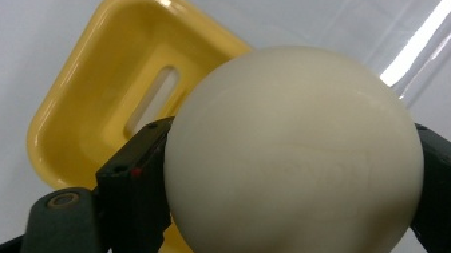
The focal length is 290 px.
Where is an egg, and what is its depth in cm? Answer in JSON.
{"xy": [293, 154], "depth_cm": 6.7}
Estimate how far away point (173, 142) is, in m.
0.077
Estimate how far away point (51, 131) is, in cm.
12.3
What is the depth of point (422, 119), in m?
0.153
